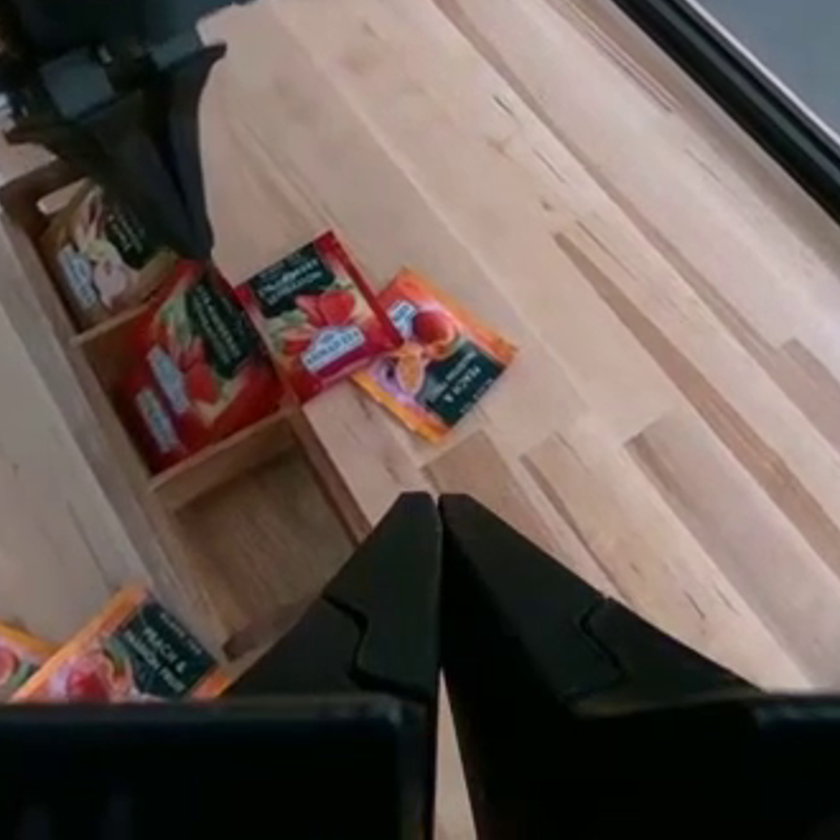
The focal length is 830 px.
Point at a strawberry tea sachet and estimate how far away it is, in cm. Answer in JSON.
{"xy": [431, 380], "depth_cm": 41.2}
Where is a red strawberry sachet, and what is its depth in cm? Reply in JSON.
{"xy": [329, 332], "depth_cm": 41.7}
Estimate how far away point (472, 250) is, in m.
0.446
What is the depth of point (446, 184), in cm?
46.1
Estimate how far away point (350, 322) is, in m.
0.419
